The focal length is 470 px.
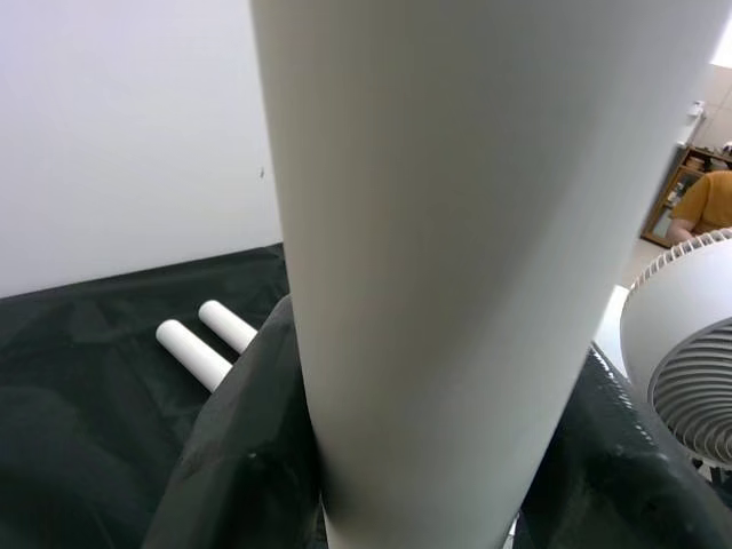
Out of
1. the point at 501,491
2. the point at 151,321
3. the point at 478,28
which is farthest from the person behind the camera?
the point at 151,321

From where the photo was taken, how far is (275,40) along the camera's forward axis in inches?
1.83

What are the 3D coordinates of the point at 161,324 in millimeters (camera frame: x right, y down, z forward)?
(-222, 55, 514)

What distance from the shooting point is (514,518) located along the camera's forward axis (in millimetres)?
70

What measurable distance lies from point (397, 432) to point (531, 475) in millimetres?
21

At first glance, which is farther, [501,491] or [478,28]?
[501,491]

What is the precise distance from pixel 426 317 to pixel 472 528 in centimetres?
3.1

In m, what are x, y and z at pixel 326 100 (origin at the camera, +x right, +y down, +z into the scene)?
(-0.004, -0.017, 0.046)

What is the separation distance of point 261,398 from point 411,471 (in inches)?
0.83

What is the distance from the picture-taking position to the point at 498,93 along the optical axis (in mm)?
42

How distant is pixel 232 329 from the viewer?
21.21 inches

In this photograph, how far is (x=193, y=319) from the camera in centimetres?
57.5

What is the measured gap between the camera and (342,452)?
6.0cm

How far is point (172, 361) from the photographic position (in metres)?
0.50

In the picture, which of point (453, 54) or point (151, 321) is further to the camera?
point (151, 321)

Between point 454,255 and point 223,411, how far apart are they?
0.119ft

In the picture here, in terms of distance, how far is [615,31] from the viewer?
1.56 inches

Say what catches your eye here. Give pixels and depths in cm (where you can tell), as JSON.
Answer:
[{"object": "leg", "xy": [435, 252], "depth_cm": 5.0}, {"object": "white fan", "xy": [686, 343]}]
